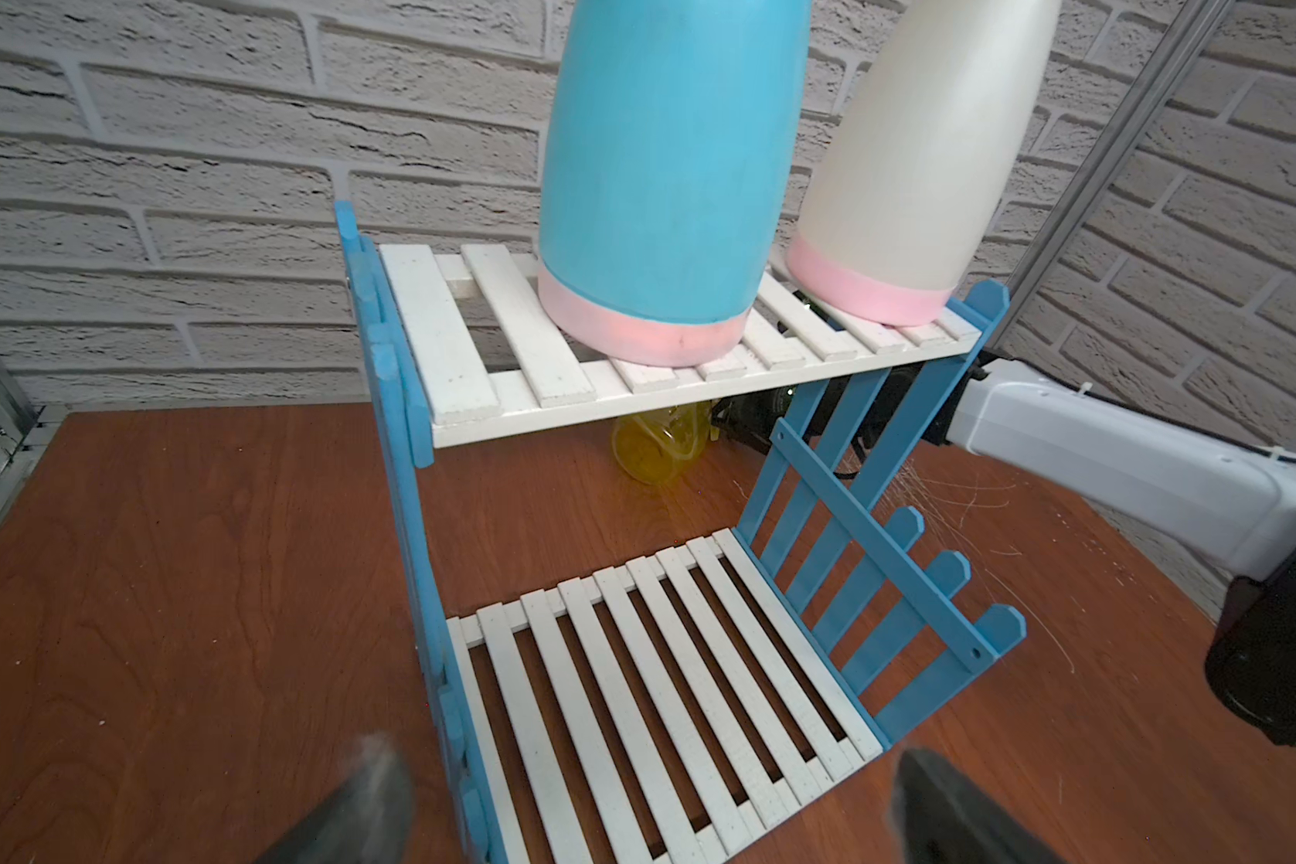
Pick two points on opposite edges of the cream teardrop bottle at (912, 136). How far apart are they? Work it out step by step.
Real span ≈ 7.2 cm
Edge pixels: (849, 107), (1006, 180)
Span in the image = sqrt((1006 - 849)^2 + (180 - 107)^2) = 173 px
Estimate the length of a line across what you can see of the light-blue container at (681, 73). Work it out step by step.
Real span ≈ 7.4 cm
Edge pixels: (546, 151), (783, 190)
Span in the image = sqrt((783 - 546)^2 + (190 - 151)^2) = 240 px
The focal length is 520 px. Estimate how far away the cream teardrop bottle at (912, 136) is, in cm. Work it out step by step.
Distance = focal length * real span / span in the image = 520 * 7.2 / 173 = 21.6 cm
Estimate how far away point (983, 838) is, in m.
0.07
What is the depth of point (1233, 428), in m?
0.60
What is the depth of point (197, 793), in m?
0.30
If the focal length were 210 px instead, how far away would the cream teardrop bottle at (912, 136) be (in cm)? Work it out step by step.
Distance = focal length * real span / span in the image = 210 * 7.2 / 173 = 8.7 cm
